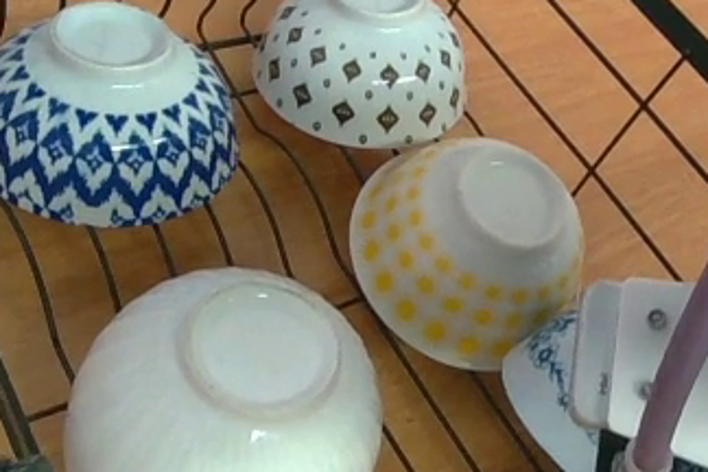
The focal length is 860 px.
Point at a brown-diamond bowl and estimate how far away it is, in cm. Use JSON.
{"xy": [359, 55], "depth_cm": 40.8}
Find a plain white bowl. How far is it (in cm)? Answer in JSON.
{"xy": [219, 420], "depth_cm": 27.2}
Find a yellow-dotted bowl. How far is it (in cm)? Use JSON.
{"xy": [464, 252], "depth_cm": 36.6}
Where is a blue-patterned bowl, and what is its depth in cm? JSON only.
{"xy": [101, 110], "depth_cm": 33.3}
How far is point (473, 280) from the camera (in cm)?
36.6
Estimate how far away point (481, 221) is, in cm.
36.7
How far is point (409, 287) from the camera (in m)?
0.371
